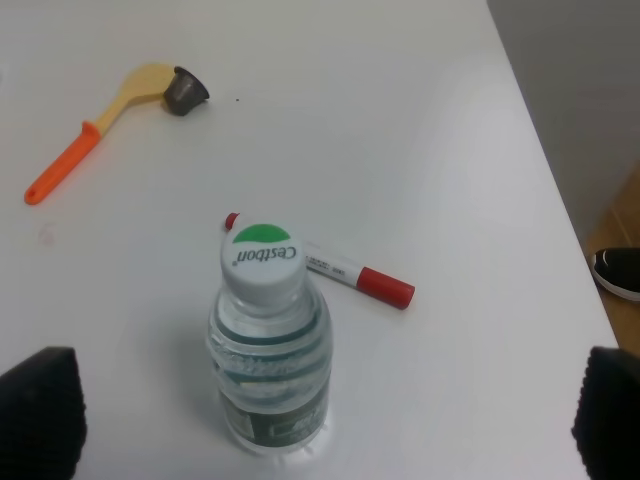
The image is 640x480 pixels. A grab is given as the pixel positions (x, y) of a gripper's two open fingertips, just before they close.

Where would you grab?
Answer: [[153, 108], [222, 99]]

